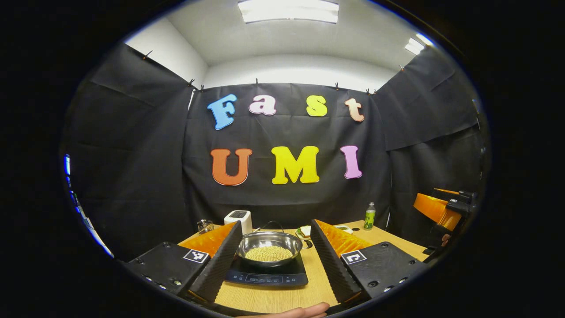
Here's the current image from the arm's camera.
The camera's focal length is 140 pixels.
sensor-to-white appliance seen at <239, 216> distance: 69.7 cm
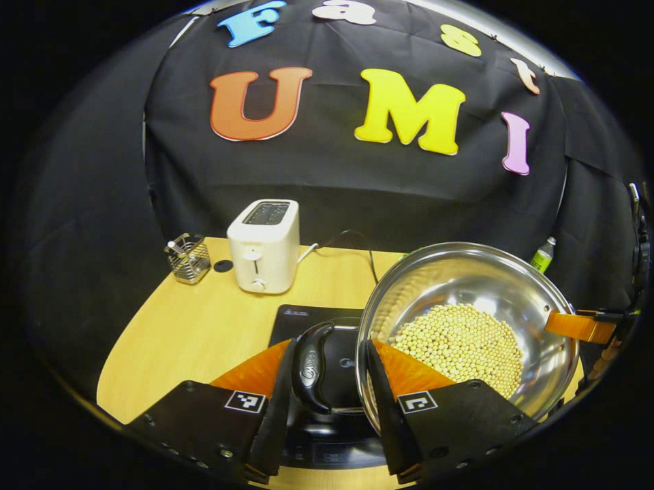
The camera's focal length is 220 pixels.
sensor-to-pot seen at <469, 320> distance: 18.5 cm
